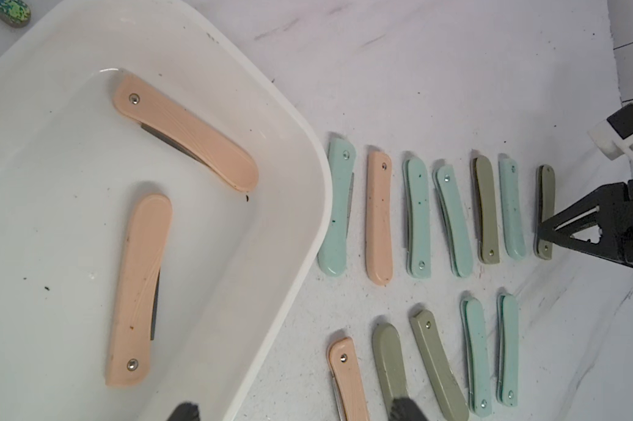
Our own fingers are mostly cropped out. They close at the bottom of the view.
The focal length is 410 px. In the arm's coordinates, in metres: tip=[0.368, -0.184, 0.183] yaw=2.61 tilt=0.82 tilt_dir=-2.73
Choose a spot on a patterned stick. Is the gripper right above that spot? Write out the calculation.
Patterned stick: pixel (4, 3)
Spot straight below the gripper: (128, 325)
Gap right in the picture ~ -0.069 m
Gap up in the picture ~ 0.158 m
Picture right, in the arm's axes = (cos(yaw), sin(yaw)) = (cos(2.61), sin(2.61)) = (-0.862, 0.507)
Picture up, in the arm's axes = (-sin(yaw), cos(yaw)) = (-0.507, -0.862)
Move = gap right * picture right + gap up * picture up = -0.069 * (-0.862, 0.507) + 0.158 * (-0.507, -0.862) = (-0.021, -0.171) m
Goal = tip + move = (0.368, -0.184) + (-0.021, -0.171) = (0.347, -0.355) m
Length of the move = sqrt((-0.021)**2 + (-0.171)**2) = 0.172 m
Lined up (within 0.02 m)? 0.172 >= 0.02, so no
